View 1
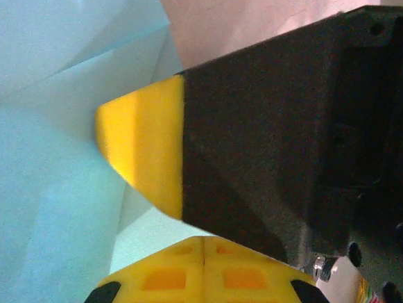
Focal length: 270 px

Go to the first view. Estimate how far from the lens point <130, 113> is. roughly 7.1 centimetres
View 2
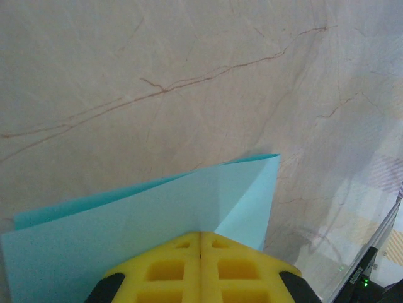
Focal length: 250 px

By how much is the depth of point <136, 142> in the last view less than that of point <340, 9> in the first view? 16.8 centimetres
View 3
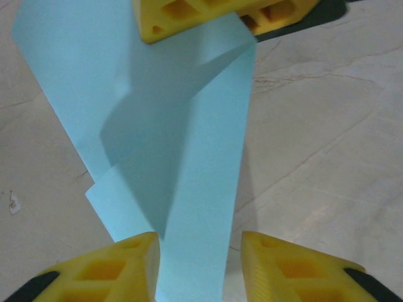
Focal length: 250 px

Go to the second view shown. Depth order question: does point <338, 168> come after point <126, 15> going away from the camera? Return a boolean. true
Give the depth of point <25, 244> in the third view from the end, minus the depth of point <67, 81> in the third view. -4.8 centimetres
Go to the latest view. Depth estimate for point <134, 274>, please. roughly 6.3 centimetres
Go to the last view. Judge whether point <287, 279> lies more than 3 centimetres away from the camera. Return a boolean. true
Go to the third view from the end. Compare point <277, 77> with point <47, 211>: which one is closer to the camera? point <277, 77>
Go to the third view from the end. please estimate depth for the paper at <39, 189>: roughly 7.8 centimetres
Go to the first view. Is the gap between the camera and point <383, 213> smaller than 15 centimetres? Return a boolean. true
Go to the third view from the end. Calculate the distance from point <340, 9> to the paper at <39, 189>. roughly 26.5 centimetres
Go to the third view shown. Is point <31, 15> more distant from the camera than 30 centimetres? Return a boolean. false
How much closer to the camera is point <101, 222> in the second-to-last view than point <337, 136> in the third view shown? 7.6 centimetres
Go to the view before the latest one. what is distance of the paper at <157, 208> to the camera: roughly 7.5 centimetres
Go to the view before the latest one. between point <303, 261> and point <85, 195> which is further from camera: point <303, 261>
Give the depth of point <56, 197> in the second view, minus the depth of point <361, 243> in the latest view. -7.7 centimetres
